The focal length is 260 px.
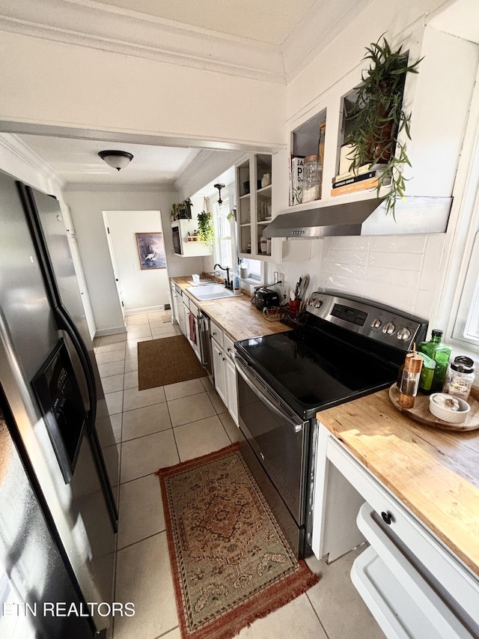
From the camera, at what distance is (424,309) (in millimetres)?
1240

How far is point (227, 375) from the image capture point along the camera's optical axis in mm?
2145

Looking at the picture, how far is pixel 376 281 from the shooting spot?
147 centimetres

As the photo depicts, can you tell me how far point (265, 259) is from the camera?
2037 millimetres

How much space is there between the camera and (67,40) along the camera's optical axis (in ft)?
3.51

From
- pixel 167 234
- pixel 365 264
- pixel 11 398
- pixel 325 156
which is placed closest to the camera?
pixel 11 398

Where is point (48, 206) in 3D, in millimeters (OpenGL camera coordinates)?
(-852, 504, -1157)

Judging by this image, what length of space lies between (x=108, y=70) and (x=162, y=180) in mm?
3171

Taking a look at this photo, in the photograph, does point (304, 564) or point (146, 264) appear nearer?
point (304, 564)

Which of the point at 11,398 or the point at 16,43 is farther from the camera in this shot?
the point at 16,43

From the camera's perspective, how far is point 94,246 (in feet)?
14.1

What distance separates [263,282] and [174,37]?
6.08ft

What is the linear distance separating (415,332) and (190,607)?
1.65 m

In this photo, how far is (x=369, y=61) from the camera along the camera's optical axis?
3.31ft

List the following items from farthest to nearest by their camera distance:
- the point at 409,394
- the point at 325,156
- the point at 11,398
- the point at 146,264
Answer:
the point at 146,264 → the point at 325,156 → the point at 409,394 → the point at 11,398

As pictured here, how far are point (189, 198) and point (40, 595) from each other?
415 cm

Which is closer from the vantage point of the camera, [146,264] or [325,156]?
[325,156]

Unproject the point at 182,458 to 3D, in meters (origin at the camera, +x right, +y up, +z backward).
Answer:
(-0.44, -1.07, -2.00)

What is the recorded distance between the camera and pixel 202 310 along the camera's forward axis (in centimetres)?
262

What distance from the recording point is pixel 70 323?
3.77ft

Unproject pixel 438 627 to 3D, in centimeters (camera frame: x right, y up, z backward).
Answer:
(56, -87, -73)

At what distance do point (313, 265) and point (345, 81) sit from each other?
3.42ft

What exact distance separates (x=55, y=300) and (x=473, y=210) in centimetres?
176
